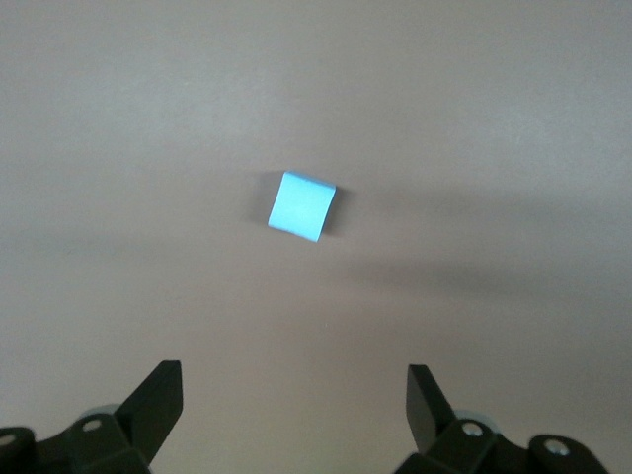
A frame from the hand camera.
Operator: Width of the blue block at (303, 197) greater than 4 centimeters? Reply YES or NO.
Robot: YES
